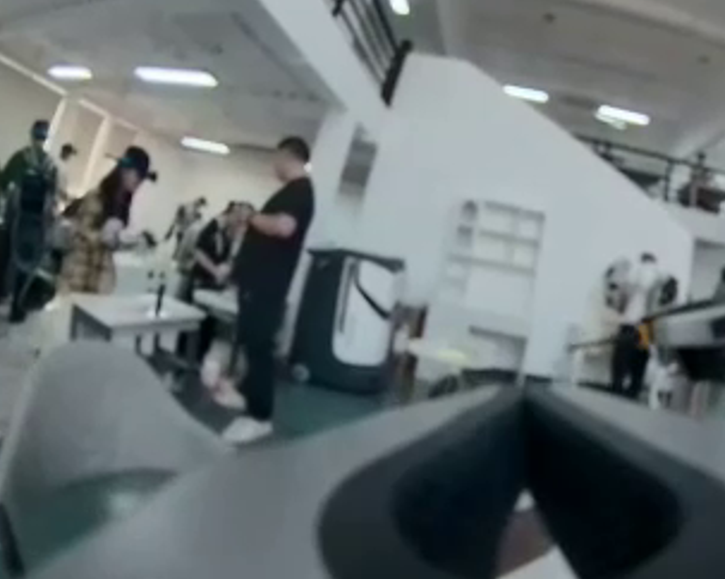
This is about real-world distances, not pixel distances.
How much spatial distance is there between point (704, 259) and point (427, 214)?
5.869m

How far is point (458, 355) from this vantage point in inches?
70.46

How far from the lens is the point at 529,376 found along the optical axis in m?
3.609

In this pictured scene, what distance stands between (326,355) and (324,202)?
54.56 inches

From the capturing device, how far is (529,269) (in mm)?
3561

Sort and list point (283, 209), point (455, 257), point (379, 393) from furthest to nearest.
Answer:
1. point (455, 257)
2. point (379, 393)
3. point (283, 209)

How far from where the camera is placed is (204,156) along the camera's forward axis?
6.915m

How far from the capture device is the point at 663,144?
6.310 m

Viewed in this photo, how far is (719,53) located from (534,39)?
3761 mm

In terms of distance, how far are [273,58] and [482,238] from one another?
2.767 metres

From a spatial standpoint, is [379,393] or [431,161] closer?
[379,393]

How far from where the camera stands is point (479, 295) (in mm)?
3740

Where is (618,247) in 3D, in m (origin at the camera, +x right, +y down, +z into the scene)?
(2.763, -0.374, 3.270)

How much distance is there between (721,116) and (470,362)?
743.1 centimetres

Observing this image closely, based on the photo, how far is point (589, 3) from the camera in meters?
3.924

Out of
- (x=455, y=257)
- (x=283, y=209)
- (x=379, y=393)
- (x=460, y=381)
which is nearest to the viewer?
(x=283, y=209)

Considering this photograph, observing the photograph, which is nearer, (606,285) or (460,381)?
(460,381)

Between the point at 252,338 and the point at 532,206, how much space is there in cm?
301.5

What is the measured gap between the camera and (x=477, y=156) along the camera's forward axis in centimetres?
373.7

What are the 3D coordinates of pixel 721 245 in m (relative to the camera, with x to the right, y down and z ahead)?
(5.790, -0.462, 3.951)

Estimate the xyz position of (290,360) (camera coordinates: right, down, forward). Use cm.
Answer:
(-55.7, 54.1, 300.1)

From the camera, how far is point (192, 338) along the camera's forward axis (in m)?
2.534
